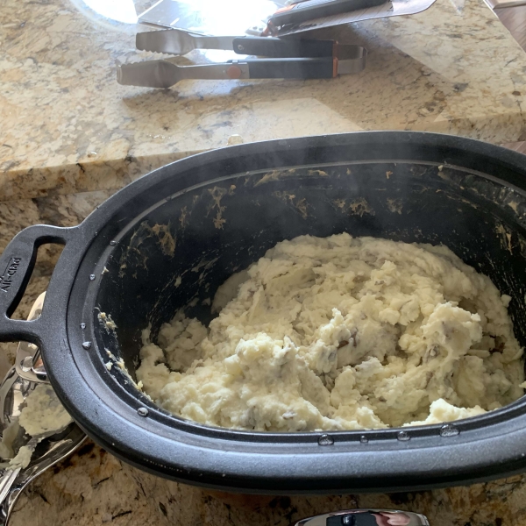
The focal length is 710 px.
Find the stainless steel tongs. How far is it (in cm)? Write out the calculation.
Position in the image: (245, 67)
Edge pixels: (118, 66), (366, 57)
Apparent size = sqrt((366 - 118)^2 + (66 - 57)^2) = 248 px
Actual size ≈ 26.0 cm
Depth = focal length * actual size / apparent size = 710 * 26.0 / 248 = 74.4 cm
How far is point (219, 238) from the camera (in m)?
0.614
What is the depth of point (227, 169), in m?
0.577
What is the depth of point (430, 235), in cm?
61.4
